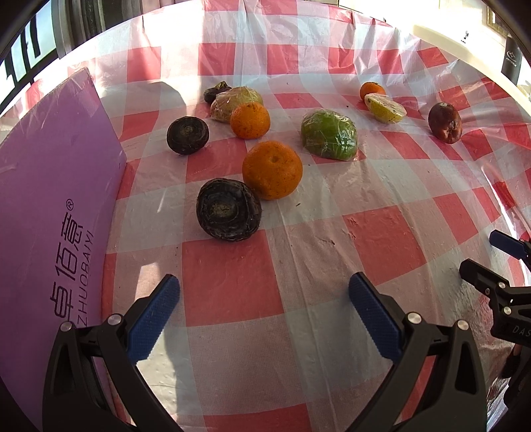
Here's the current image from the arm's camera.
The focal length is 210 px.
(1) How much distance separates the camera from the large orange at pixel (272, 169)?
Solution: It's about 12.6 cm away.
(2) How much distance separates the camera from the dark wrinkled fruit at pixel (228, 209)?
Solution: It's about 11.7 cm away.
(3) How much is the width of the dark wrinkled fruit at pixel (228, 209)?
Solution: Best guess: 3.9 cm.
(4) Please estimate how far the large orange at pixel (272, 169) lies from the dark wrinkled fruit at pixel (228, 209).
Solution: Roughly 3.7 cm.
